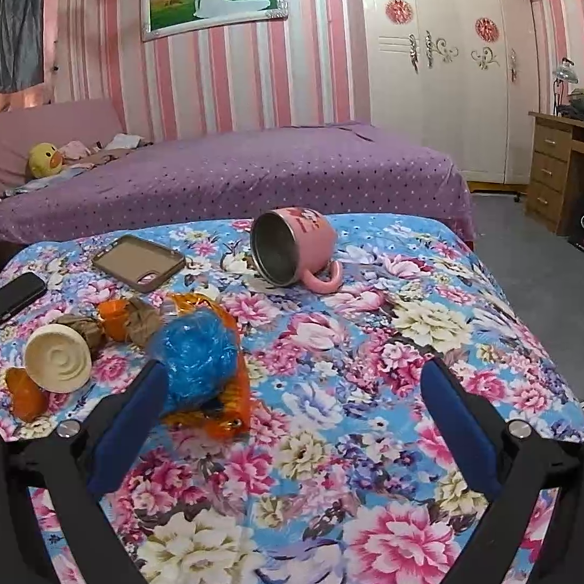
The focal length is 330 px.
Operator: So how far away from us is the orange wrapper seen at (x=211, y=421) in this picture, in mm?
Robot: 188
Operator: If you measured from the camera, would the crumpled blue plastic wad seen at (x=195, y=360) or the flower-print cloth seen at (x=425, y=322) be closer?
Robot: crumpled blue plastic wad
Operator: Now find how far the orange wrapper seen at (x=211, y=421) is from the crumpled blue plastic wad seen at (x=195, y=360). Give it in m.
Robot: 0.041
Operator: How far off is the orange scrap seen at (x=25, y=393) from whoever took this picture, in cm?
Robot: 18.0
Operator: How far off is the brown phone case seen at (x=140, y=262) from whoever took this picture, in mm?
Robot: 392
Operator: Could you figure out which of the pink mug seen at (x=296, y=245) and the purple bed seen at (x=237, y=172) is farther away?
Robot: purple bed
